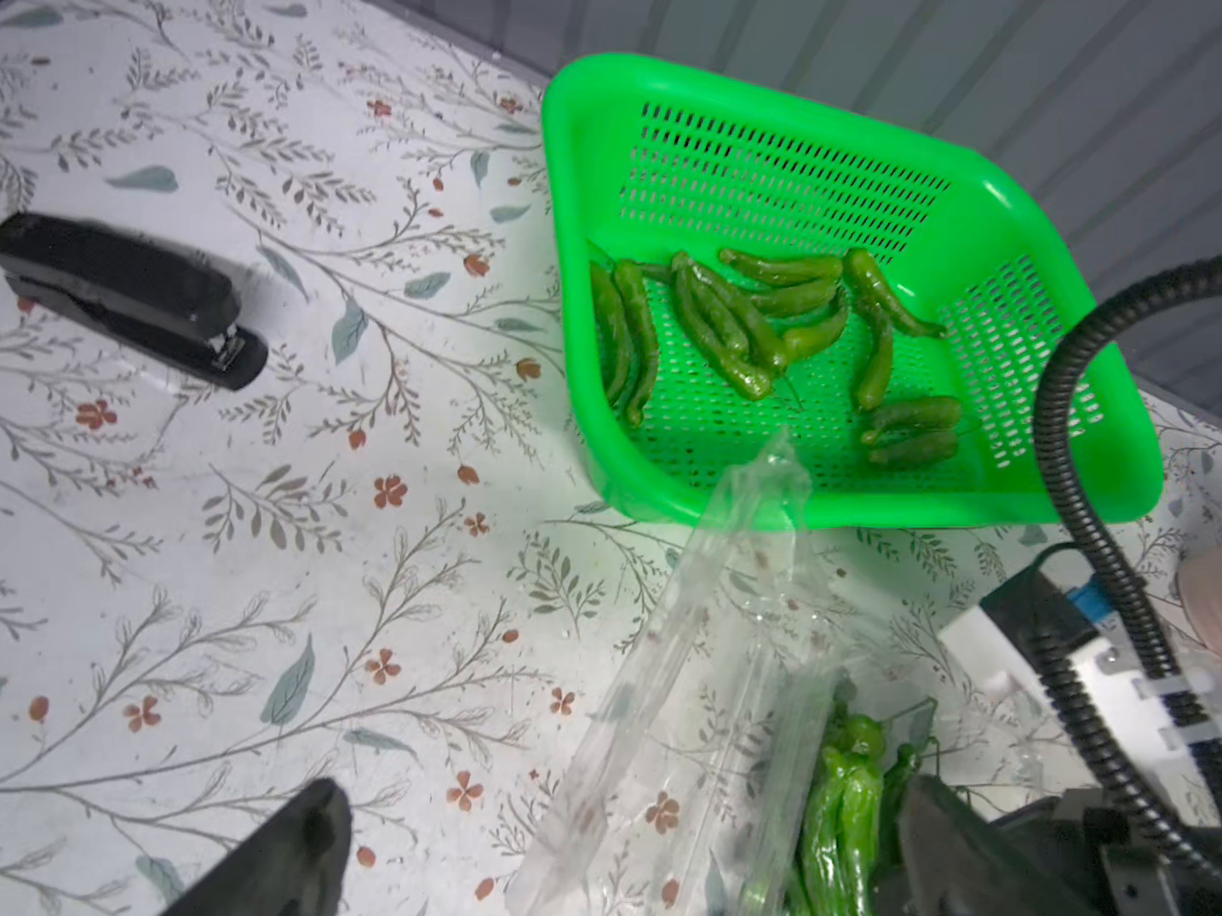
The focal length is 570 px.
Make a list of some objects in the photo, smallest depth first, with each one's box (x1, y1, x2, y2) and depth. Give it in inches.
green chili pepper: [589, 262, 634, 409], 13.4 in
green chili pepper: [613, 260, 659, 428], 13.8 in
green chili pepper: [674, 268, 772, 401], 14.1 in
green plastic basket: [543, 54, 1163, 528], 14.2 in
green chili pepper: [672, 252, 749, 358], 14.5 in
green chili pepper: [691, 261, 789, 375], 14.5 in
green chili pepper: [781, 295, 850, 364], 15.1 in
green chili pepper: [869, 429, 959, 468], 15.5 in
green chili pepper: [855, 292, 895, 411], 15.7 in
green chili pepper: [861, 396, 963, 445], 15.8 in
green chili pepper: [748, 278, 838, 318], 16.0 in
green chili pepper: [720, 249, 843, 286], 16.2 in
green chili pepper: [843, 249, 948, 338], 17.1 in

